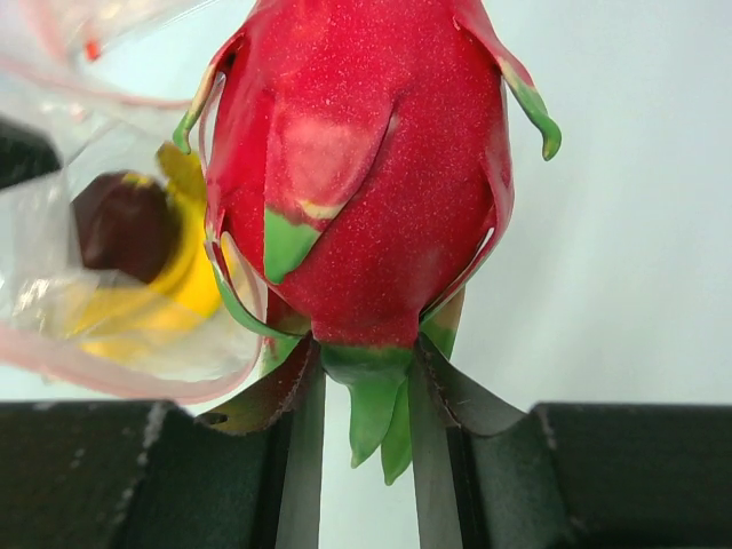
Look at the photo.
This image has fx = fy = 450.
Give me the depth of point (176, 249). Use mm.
351 millimetres
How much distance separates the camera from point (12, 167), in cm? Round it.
17 centimetres
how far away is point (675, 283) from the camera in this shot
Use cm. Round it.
32 centimetres
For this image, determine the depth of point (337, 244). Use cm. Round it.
12 centimetres
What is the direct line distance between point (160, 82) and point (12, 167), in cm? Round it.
31 centimetres
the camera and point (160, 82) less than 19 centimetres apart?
No
